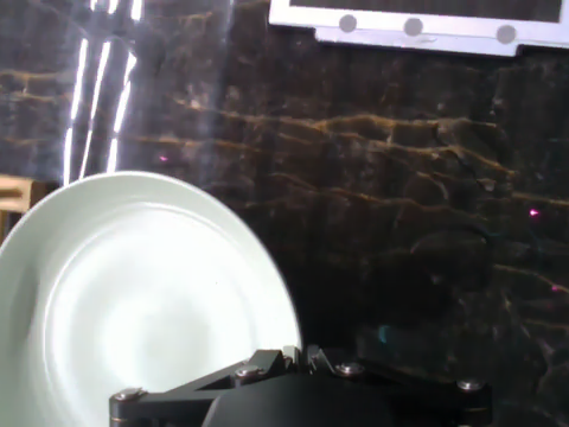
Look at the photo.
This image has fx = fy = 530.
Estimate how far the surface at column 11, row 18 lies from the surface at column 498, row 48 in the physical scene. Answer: 325 mm
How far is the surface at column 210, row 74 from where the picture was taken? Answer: I'd say 340 mm.
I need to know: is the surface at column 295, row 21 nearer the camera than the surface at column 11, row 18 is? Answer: yes
